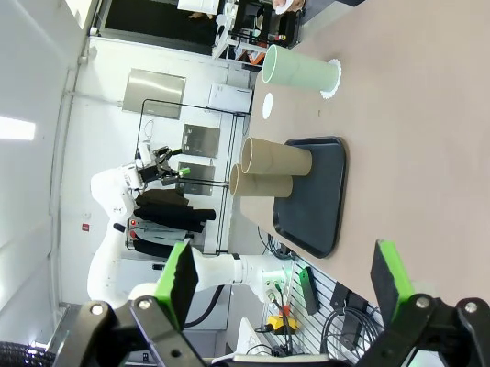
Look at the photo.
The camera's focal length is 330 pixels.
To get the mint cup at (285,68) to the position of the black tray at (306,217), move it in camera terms 5.5 centimetres right, 33.4 centimetres down and 11.0 centimetres forward.
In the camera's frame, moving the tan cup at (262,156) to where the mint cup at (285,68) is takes 4.9 centimetres right, 18.6 centimetres up and 6.4 centimetres back.
